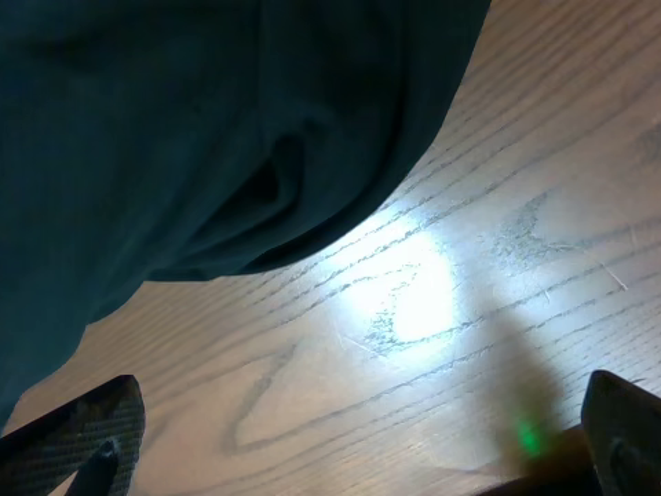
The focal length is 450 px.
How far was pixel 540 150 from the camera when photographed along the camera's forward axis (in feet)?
0.663

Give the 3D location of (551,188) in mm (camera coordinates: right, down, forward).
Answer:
(108, -29, 210)

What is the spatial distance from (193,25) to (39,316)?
0.570ft

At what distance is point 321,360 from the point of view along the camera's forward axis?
27.1cm

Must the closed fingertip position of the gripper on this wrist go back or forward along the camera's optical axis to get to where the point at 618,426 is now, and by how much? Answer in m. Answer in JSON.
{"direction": "back", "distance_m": 0.017}

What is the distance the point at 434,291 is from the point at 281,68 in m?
0.138

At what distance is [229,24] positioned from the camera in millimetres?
182

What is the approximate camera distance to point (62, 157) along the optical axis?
209 mm

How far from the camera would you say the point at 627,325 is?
0.806 ft

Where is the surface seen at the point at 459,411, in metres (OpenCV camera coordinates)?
(0.084, 0.106, 0.285)

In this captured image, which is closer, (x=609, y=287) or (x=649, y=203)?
(x=649, y=203)

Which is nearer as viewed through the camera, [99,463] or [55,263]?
[99,463]

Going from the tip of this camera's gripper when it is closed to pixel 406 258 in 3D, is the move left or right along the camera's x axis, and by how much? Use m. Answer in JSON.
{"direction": "right", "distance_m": 0.035}

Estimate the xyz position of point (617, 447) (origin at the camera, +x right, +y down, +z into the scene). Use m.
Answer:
(0.052, 0.036, 0.077)

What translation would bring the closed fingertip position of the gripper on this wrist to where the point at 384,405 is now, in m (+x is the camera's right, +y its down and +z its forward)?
(0.030, 0.067, 0.192)

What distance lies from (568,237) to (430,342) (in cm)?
9.6

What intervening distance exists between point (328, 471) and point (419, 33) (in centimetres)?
28.8

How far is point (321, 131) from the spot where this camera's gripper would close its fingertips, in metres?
0.130

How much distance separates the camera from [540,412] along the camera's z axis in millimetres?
282

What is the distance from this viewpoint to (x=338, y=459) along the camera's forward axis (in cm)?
31.5

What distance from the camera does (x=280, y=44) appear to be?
181 mm

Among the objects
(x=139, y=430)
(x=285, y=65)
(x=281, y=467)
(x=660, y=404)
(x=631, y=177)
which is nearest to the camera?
(x=660, y=404)

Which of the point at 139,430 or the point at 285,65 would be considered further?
the point at 285,65

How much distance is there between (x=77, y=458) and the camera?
0.080 m

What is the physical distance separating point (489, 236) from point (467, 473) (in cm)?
19.1

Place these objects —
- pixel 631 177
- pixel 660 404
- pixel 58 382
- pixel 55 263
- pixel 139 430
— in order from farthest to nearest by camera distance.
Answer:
pixel 58 382
pixel 55 263
pixel 631 177
pixel 139 430
pixel 660 404

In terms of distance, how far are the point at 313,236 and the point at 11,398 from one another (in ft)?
0.722
